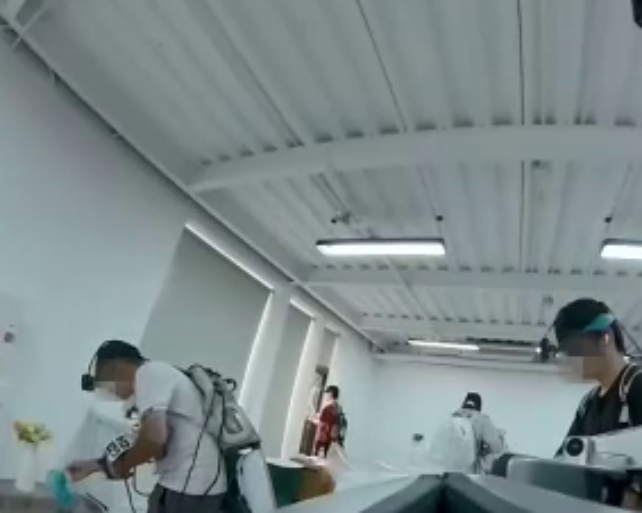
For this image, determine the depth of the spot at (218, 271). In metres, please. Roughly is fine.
3.7 m

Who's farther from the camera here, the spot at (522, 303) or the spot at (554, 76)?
The spot at (522, 303)

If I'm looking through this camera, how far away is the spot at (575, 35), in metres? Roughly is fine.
1.2 m

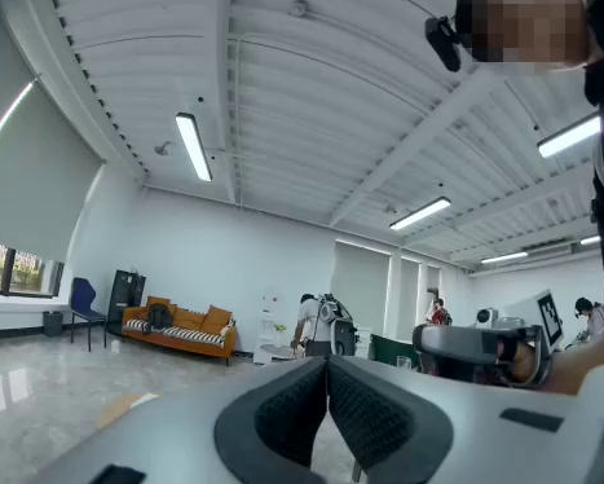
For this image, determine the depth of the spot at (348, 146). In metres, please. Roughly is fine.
2.1 m

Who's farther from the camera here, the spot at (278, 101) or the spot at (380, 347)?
The spot at (380, 347)

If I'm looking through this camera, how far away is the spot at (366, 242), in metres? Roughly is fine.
4.3 m

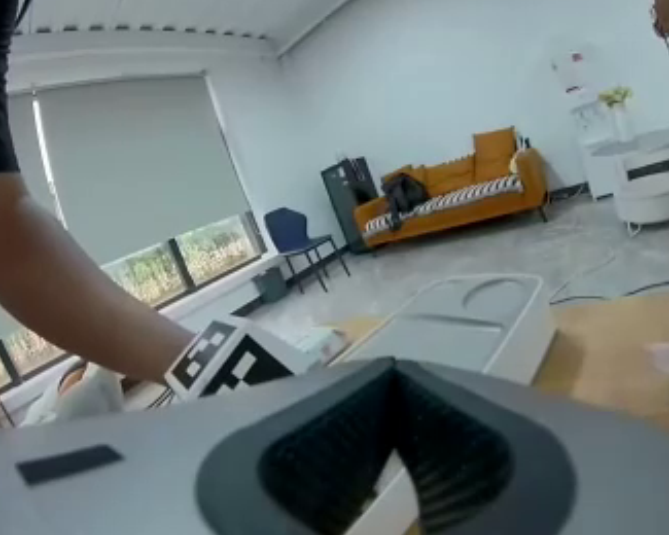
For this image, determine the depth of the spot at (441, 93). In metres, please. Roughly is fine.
2.5 m

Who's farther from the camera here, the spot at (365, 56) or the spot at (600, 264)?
The spot at (365, 56)

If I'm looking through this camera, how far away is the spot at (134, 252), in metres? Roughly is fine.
2.7 m

